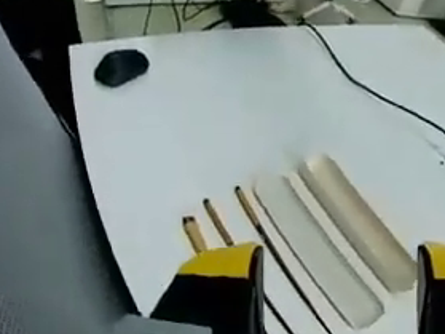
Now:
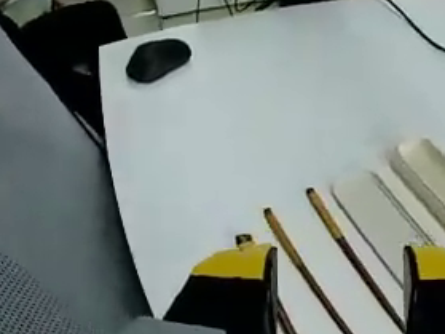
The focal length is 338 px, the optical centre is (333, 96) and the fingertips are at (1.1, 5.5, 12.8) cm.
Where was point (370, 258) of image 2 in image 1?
[284, 248]
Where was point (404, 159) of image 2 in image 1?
[310, 169]
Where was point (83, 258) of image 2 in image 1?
[58, 236]
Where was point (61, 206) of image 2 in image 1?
[41, 187]
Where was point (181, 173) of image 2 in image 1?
[140, 167]
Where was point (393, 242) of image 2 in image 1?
[301, 237]
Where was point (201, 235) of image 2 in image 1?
[157, 217]
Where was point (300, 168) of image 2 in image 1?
[231, 171]
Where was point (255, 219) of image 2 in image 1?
[198, 206]
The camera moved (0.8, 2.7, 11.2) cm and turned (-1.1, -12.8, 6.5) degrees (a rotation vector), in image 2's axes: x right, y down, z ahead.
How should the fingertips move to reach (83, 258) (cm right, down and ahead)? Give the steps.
In image 1: (58, 236)
Lens distortion: too large to triangulate
Depth by eye: about 20.2 cm
Right of the camera: about -21.0 cm
Down from the camera: about 13.6 cm
Offset = (right, down, depth) - fingertips = (-21.0, 13.6, 20.2) - (1.1, 5.5, 12.8) = (-22.1, 8.1, 7.4) cm
Between the fingers? no
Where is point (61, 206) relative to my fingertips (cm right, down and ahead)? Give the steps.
In image 1: (41, 187)
Lens distortion: too large to triangulate
Depth by eye: about 20.3 cm
Right of the camera: about -22.7 cm
Down from the camera: about 9.2 cm
Offset = (right, down, depth) - fingertips = (-22.7, 9.2, 20.3) - (1.1, 5.5, 12.8) = (-23.8, 3.7, 7.5) cm
Between the fingers? no
